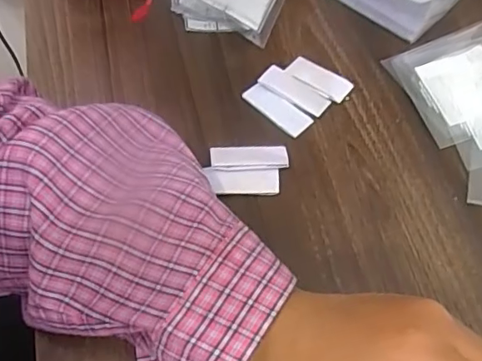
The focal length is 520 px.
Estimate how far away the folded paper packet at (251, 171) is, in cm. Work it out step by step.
Endpoints: (204, 168), (287, 167)
Actual span ~ 5.0 cm
Span in the image = sqrt((287 - 204)**2 + (168 - 167)**2) = 83 px
Distance = focal length * actual span / span in the image = 520 * 5.0 / 83 = 31.3 cm
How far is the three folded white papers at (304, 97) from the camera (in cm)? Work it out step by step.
Endpoints: (275, 125), (330, 70)
Actual span ~ 5.1 cm
Span in the image = sqrt((330 - 275)**2 + (125 - 70)**2) = 78 px
Distance = focal length * actual span / span in the image = 520 * 5.1 / 78 = 34.0 cm
